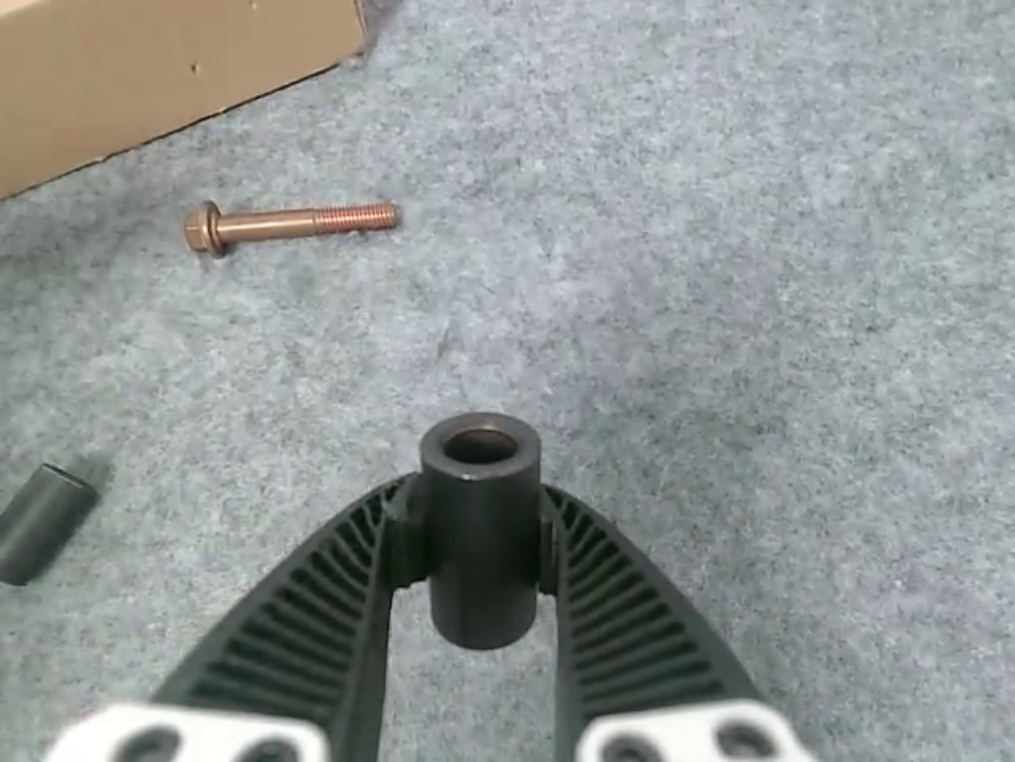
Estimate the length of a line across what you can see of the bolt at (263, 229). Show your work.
Real size ≈ 6.0 cm
Opposite edges: (184, 229), (355, 231)
Size in the image = √((355 − 184)² + (231 − 229)²) = 171 px
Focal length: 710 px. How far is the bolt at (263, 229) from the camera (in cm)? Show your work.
Distance = focal length × real size / size in the image = 710 × 6.0 / 171 = 24.9 cm
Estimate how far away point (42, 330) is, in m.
0.260
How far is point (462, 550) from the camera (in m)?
0.119
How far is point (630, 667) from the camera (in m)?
0.087
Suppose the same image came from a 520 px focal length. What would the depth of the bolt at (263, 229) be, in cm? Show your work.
Distance = focal length × real size / size in the image = 520 × 6.0 / 171 = 18.2 cm
